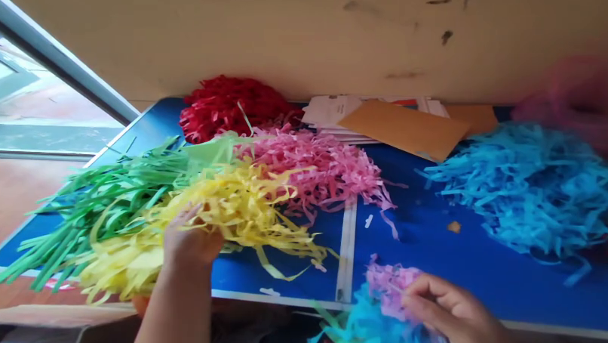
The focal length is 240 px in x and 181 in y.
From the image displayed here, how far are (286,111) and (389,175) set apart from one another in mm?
344

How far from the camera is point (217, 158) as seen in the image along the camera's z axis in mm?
436

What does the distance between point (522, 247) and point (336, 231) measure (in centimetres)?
28.8

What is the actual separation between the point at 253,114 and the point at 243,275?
435mm

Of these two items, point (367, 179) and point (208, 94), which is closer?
point (367, 179)

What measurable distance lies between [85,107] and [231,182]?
1891mm

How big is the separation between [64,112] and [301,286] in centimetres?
219.0

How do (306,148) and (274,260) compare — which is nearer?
(274,260)

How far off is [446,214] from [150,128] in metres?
0.72

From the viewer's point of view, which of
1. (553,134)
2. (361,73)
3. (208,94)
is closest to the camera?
(553,134)

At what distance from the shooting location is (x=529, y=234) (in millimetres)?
318

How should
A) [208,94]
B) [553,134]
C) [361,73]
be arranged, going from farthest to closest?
[208,94], [361,73], [553,134]

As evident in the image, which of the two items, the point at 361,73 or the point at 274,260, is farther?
the point at 361,73

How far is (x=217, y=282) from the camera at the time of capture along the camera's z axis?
40.1cm

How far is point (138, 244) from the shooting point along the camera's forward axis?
0.43 metres

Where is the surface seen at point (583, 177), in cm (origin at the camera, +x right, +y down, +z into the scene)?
(43.0, 1.4, 31.8)

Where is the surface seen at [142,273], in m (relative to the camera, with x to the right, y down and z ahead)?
(-0.235, 0.199, 0.406)

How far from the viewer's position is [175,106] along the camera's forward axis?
2.251ft

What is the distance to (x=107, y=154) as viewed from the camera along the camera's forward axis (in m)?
0.62

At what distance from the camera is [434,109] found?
0.55 m

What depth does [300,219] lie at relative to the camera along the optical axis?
1.434ft

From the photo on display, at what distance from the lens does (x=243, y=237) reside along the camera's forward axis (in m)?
0.35

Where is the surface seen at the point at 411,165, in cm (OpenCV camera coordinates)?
(22.6, -1.8, 47.5)
